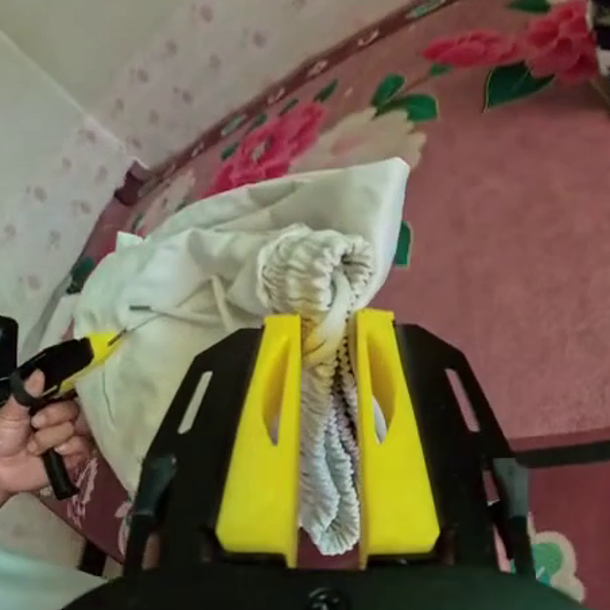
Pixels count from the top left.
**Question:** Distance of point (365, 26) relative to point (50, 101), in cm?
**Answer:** around 224.8 cm

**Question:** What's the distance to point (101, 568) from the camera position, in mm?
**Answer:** around 1973 mm

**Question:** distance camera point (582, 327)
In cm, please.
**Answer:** around 37.3 cm

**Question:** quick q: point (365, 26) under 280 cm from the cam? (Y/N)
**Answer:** Y

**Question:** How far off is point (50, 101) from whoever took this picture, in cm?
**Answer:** around 222.5 cm

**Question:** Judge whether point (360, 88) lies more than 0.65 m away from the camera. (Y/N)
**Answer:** Y

